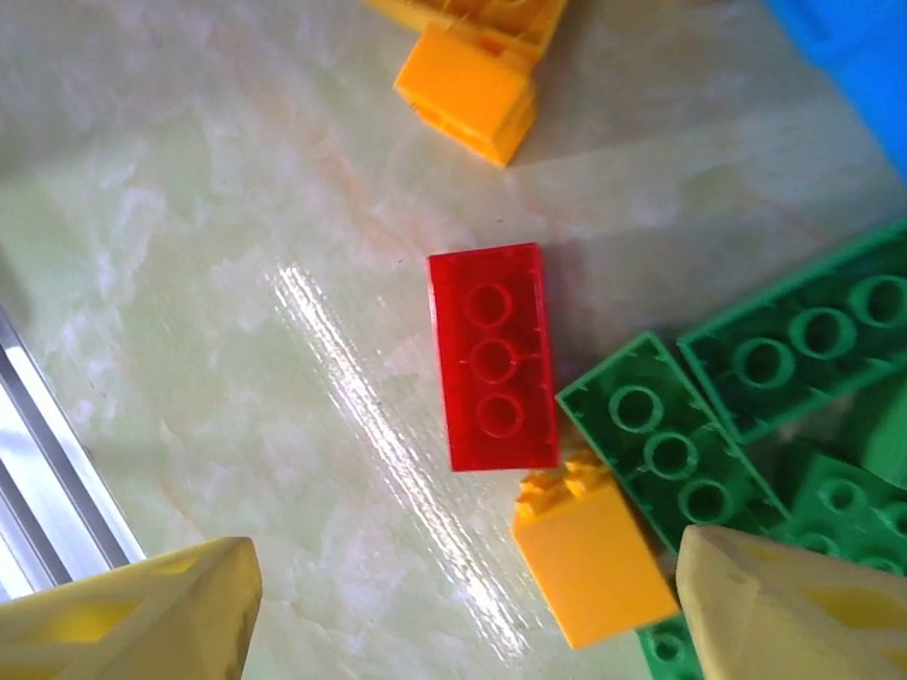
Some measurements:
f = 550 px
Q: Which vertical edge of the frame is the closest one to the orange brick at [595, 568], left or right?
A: right
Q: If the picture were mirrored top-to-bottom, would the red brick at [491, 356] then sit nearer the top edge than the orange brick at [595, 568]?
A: no
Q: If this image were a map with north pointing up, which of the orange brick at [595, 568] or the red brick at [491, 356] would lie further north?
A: the red brick
